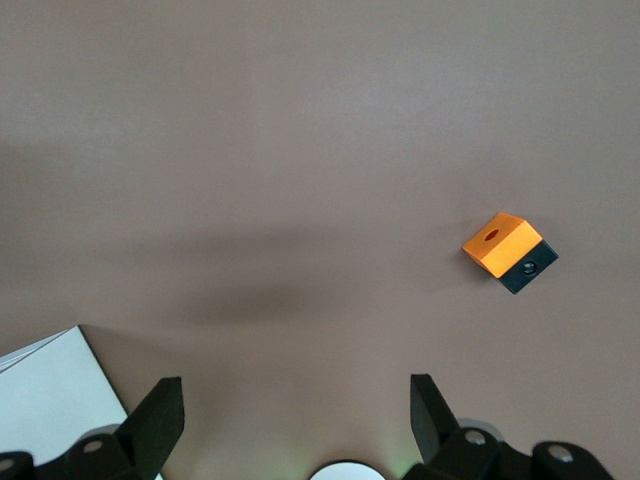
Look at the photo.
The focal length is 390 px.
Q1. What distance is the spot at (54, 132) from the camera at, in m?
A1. 0.533

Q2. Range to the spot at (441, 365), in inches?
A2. 23.1

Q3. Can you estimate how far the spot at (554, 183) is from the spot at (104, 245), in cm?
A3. 64.2

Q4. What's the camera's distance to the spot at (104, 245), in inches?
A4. 22.2

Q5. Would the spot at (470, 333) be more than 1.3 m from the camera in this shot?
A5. No

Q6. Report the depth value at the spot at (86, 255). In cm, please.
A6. 56.9

